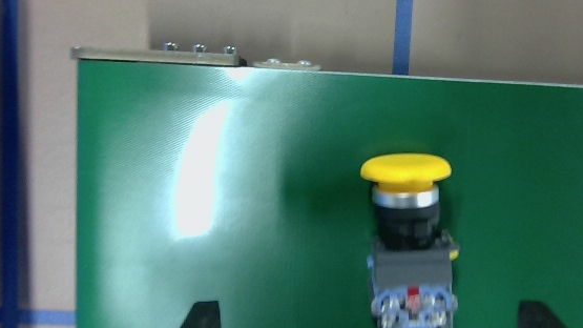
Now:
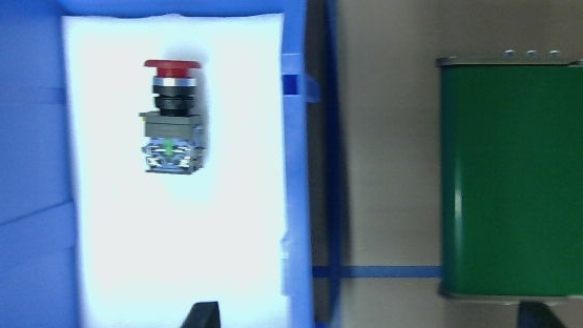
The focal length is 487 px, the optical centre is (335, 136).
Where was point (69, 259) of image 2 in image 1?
out of view
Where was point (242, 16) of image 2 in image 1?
out of view
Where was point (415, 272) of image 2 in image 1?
hidden
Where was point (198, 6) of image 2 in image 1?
out of view
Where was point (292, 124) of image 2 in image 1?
out of view
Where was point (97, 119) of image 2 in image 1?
out of view
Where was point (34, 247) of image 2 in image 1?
out of view
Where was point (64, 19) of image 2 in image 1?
out of view
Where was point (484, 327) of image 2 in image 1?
out of view
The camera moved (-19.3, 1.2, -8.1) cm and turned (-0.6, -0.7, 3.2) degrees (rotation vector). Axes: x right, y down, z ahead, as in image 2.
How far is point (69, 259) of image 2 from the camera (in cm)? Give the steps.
In image 1: out of view, so can't triangulate
Estimated depth ≈ 36.1 cm
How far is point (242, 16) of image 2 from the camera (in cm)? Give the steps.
In image 1: out of view, so can't triangulate
Estimated depth ≈ 36.0 cm
